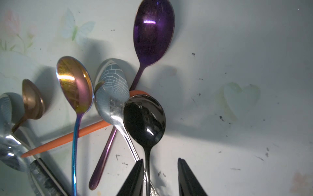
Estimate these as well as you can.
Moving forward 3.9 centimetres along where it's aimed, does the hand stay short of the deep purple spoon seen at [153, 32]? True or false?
true

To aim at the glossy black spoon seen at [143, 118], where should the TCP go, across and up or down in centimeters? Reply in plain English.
Needs 1.2 centimetres to the left and 3.1 centimetres up to point at the glossy black spoon seen at [143, 118].

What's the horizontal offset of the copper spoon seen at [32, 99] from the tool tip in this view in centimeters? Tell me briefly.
Should be 14.3 centimetres to the left.

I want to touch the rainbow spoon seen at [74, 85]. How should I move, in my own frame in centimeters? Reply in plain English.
8.4 centimetres to the left, 5.0 centimetres up and 4.2 centimetres forward, relative to the hand.

